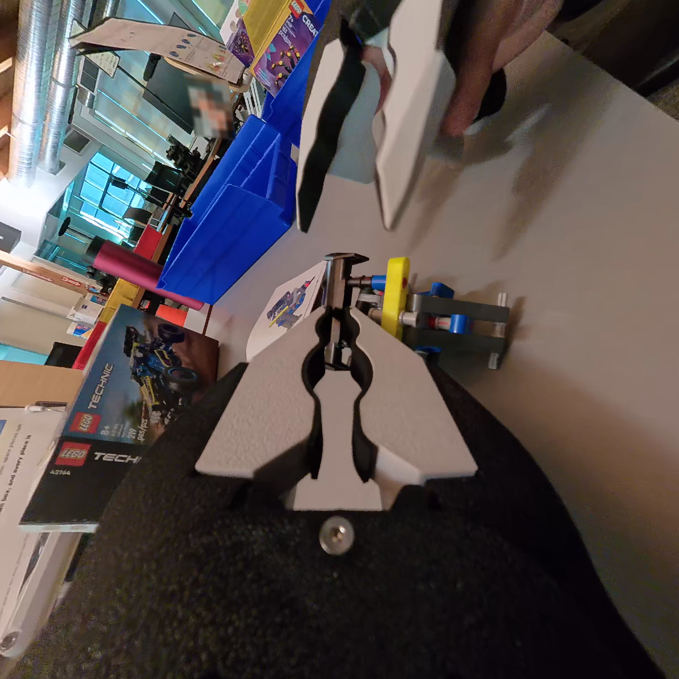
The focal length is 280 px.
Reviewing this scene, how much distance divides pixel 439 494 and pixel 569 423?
0.326 feet

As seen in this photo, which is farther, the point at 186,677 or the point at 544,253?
the point at 544,253

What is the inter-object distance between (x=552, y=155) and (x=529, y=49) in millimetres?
123

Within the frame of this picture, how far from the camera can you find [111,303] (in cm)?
164.7

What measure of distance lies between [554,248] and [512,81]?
16.5 centimetres

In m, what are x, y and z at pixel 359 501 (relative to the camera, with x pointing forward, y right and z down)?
(0.179, 0.012, 0.102)

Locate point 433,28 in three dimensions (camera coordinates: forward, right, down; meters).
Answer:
(0.111, 0.037, -0.121)

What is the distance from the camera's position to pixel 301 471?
0.071m

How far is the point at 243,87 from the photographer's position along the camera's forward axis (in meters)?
0.884

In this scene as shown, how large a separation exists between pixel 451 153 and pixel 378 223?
130mm

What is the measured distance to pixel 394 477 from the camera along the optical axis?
68mm

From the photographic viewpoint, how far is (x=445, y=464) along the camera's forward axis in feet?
0.216

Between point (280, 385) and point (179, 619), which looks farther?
point (280, 385)

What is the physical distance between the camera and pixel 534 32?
0.514 ft

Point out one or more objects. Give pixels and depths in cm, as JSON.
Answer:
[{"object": "grey table", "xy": [569, 257], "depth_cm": 14.6}]

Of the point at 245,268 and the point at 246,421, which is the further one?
the point at 245,268

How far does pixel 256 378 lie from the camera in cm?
9.0

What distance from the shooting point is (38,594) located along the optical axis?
27.4 centimetres
